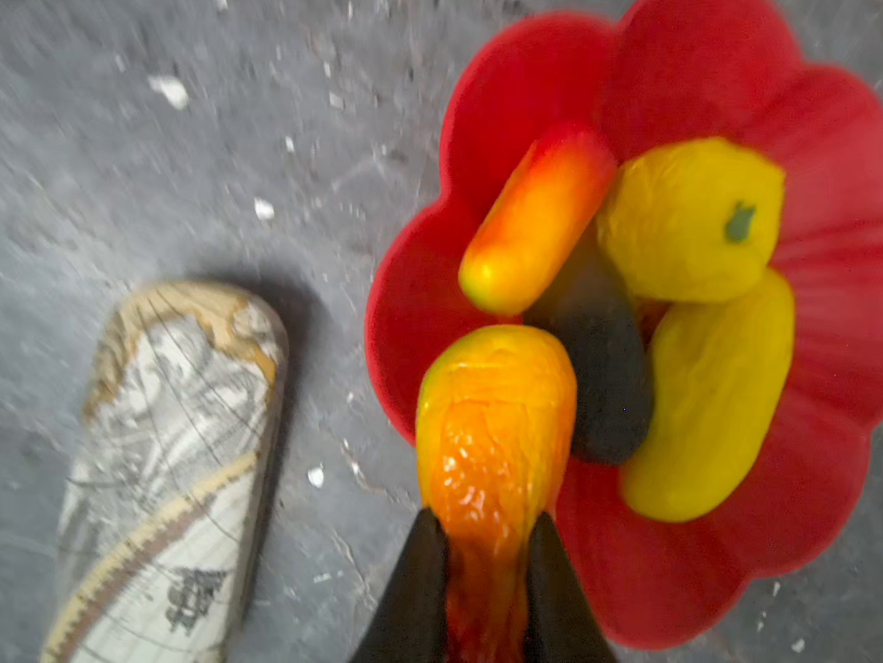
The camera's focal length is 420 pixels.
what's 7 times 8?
it's 56

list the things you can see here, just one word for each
bowl, fruit, case, gripper

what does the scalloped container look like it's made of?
plastic, by the look of it

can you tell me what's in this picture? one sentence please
a gripper is holding an orange and yellow toy-looking fruit over a red scalloped bowl with more fruit-like pieces in it, next to a worn patterned case on a scuffed grey surface.

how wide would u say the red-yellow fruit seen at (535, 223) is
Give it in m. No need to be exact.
0.03 meters

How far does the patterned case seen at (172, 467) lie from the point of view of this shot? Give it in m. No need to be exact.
0.15 meters

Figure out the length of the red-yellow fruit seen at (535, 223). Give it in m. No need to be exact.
0.08 meters

